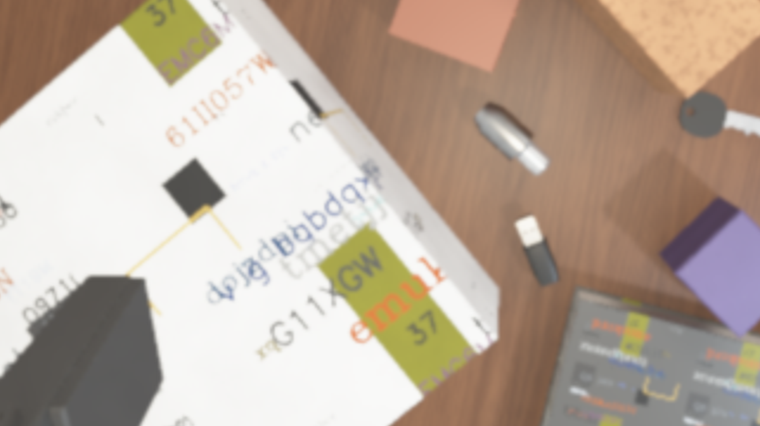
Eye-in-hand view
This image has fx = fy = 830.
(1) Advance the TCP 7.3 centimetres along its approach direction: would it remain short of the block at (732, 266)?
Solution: Yes.
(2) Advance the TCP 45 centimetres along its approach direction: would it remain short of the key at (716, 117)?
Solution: No.
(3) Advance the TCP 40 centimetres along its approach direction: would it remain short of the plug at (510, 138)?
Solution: No.
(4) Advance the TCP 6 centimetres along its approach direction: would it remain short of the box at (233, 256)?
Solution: Yes.
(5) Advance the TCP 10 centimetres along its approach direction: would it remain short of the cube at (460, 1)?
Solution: Yes.
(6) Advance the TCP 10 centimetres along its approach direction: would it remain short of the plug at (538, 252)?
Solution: Yes.
